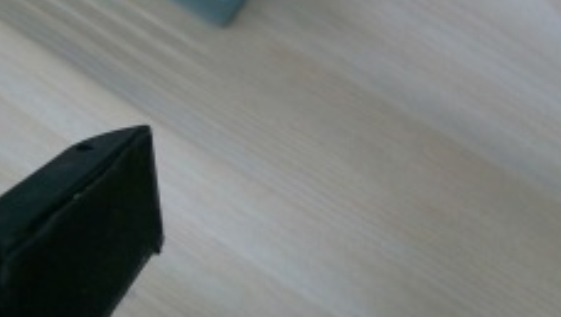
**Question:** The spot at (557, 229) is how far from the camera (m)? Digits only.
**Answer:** 0.186

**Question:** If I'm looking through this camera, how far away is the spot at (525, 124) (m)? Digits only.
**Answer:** 0.190

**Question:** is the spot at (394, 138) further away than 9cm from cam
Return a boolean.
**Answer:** True

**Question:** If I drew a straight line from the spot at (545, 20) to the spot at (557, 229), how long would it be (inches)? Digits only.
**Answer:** 3.1

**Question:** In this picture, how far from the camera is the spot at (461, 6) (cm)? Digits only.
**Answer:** 19.9

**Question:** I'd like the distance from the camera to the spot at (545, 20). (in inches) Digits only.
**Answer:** 7.5

